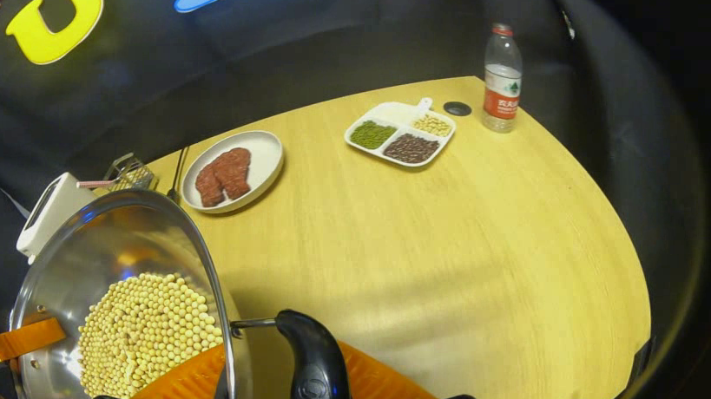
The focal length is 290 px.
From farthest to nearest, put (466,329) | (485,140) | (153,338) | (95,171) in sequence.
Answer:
(95,171)
(485,140)
(466,329)
(153,338)

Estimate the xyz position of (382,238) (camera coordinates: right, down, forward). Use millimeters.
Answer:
(34, 54, 338)

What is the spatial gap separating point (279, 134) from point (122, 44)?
17.54 inches

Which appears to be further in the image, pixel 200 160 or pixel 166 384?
pixel 200 160

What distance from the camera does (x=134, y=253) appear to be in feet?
0.57

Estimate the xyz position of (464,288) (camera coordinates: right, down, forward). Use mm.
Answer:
(123, 102, 272)

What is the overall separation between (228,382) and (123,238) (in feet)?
0.58

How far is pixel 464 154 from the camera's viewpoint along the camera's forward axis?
41.2 cm

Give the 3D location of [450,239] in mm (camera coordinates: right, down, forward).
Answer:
(116, 51, 317)

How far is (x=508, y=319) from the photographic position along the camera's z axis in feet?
0.77

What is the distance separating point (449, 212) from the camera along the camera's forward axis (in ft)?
1.13

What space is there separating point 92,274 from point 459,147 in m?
0.52

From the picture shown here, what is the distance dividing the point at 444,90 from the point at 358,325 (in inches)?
22.01

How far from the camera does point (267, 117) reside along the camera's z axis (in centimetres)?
62.6

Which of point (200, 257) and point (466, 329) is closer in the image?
point (200, 257)

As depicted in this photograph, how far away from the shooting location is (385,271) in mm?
305

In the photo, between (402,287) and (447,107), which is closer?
(402,287)

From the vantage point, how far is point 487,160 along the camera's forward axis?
1.295ft

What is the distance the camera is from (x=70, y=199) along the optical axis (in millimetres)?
368

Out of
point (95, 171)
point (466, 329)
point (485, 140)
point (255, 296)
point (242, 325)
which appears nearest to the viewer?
point (242, 325)

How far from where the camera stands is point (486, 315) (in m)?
0.24

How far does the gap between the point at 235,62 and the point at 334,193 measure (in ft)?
1.33

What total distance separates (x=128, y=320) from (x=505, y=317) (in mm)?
356
